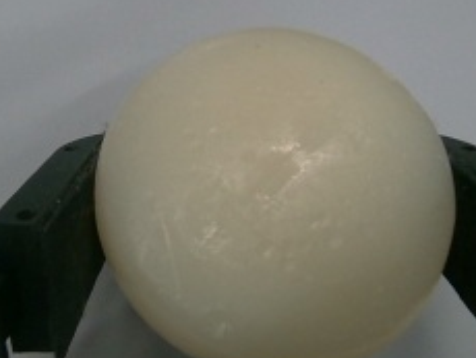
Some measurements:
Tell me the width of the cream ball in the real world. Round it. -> ~6 cm
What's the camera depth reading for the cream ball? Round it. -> ~7 cm
